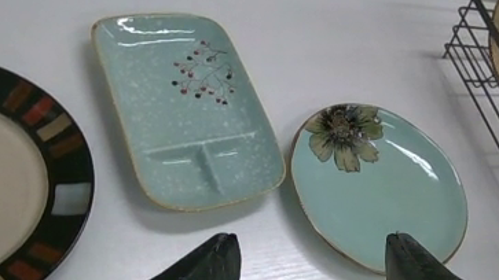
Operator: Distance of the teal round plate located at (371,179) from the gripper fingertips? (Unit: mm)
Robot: around 403 millimeters
